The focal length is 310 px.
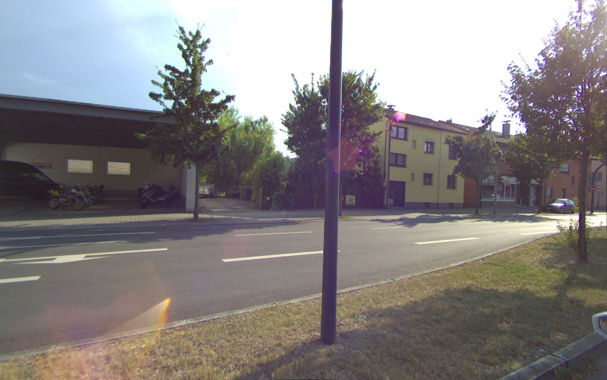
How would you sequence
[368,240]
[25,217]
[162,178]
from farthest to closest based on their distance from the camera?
[162,178], [25,217], [368,240]

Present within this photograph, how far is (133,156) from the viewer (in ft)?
107

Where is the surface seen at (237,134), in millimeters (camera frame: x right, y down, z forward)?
(-6471, -5237, 29353)

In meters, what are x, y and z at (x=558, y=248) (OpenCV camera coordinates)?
(6.34, 1.35, 7.82)

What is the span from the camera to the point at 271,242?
8.55 m

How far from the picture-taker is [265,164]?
23.4 meters

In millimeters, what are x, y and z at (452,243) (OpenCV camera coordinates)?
(4305, 1444, 9120)

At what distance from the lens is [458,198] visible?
3078cm

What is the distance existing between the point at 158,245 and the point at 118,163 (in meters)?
29.6

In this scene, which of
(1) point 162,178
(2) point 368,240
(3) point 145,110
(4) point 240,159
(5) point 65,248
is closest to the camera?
(5) point 65,248

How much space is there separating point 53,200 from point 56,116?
183 inches

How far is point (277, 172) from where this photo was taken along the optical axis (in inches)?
1048

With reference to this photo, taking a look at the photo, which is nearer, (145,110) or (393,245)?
(393,245)

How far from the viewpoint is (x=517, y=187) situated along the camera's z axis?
1508 inches

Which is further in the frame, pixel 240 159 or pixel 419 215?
pixel 240 159

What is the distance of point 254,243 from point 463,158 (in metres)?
21.6

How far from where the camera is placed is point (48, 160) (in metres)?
29.7

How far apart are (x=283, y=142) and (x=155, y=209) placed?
786cm

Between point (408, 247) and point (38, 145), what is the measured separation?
35.4 metres

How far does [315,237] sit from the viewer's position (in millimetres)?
9954

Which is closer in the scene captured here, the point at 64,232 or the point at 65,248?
the point at 65,248

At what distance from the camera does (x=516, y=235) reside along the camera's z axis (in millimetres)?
11213

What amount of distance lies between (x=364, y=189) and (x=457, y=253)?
56.0 ft
